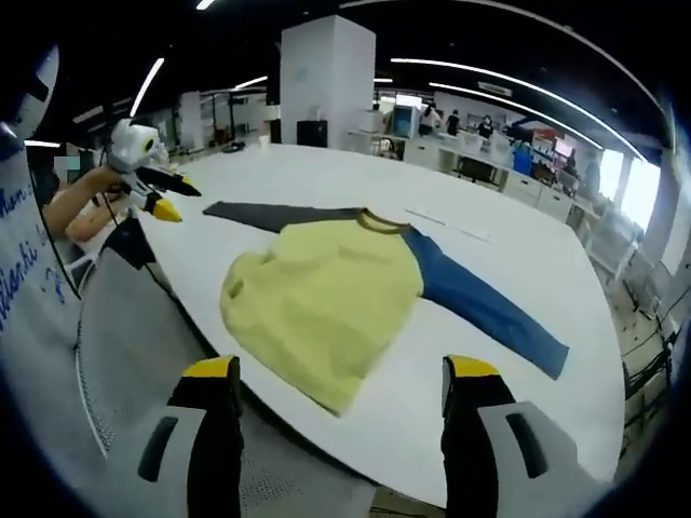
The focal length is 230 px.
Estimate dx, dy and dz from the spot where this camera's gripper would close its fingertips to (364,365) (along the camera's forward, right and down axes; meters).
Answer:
(0.128, 0.017, 0.074)

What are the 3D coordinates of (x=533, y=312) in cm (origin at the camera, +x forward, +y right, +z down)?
(31.3, 36.9, 10.2)

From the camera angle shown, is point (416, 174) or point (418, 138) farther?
point (418, 138)

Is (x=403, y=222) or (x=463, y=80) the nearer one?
(x=403, y=222)

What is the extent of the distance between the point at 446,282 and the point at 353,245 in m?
0.198

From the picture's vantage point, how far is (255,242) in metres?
0.472

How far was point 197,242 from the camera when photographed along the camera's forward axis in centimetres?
46.9

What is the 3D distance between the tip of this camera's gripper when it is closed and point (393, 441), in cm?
15.2

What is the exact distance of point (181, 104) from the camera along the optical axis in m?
4.195

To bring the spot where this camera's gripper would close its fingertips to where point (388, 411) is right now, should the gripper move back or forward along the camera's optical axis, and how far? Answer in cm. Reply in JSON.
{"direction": "forward", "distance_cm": 8.1}

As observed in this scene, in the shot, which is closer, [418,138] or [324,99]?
[418,138]

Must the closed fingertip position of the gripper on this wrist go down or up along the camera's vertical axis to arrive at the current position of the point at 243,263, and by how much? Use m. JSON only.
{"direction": "up", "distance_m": 0.047}

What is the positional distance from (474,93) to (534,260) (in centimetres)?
684.2

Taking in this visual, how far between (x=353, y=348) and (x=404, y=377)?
0.075m

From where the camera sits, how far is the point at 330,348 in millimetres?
275

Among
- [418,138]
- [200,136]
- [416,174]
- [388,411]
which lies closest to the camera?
[388,411]

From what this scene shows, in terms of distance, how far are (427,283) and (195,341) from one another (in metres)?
0.389

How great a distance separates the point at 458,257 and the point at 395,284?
0.186m

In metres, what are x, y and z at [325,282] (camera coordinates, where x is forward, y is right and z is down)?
(0.375, -0.026, 0.038)

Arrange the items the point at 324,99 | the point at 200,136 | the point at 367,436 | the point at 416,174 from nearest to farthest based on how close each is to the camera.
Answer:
the point at 367,436 < the point at 416,174 < the point at 324,99 < the point at 200,136

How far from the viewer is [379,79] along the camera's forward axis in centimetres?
517.3

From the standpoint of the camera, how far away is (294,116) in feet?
9.403

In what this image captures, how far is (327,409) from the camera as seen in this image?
211mm

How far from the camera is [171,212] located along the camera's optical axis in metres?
0.254

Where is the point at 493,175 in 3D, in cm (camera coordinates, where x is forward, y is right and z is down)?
(258.7, 219.4, -120.6)

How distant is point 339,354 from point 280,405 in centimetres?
9.8

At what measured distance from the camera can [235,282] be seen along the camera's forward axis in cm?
36.1
